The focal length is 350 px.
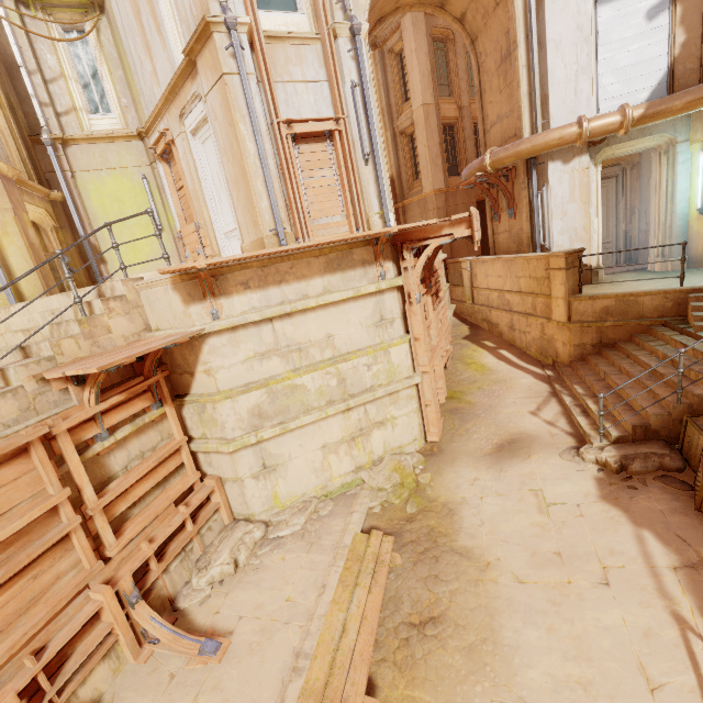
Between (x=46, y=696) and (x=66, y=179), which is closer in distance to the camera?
(x=46, y=696)

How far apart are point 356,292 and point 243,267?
7.08 ft

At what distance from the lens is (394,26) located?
57.3ft

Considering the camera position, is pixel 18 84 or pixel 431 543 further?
pixel 18 84

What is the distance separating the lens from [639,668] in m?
3.95

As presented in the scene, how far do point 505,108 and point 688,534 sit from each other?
453 inches

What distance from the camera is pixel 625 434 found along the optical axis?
638 cm

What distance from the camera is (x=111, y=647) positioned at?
4715 mm

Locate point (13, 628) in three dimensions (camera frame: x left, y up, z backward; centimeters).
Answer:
(384, -315, -399)

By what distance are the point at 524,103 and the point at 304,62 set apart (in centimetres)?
617

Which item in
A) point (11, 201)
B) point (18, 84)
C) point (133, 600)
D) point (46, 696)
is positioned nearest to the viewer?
point (46, 696)

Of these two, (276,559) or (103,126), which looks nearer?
(276,559)

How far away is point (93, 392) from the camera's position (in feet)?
16.2

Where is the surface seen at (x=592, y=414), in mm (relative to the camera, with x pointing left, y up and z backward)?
(-5059, -1325, -7375)

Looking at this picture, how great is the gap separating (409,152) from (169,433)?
1937 centimetres

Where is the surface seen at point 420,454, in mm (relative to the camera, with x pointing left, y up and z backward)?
(-1559, -2332, -7980)

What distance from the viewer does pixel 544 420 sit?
8031 millimetres

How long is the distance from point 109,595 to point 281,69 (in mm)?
10229

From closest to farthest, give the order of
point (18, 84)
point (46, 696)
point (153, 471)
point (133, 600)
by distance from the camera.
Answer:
point (46, 696), point (133, 600), point (153, 471), point (18, 84)

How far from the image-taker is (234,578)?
5.94 metres

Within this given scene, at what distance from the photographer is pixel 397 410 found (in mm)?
7875

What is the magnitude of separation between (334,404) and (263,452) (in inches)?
64.8

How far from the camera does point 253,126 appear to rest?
24.0ft
